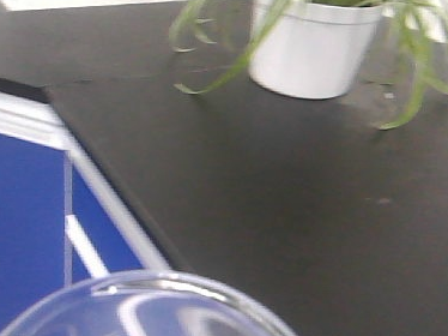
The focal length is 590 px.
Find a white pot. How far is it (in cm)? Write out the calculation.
Location: (313, 51)
Edge pixels: (291, 95), (330, 6)
Size in the image = √((330 − 291)² + (95 − 6)²) = 97 px
Real size ≈ 13.2 cm
Distance from the camera = focal length × real size ÷ size in the image = 590 × 13.2 ÷ 97 = 80.3 cm
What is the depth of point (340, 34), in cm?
75.8
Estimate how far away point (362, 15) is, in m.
0.742
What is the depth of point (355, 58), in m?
0.799
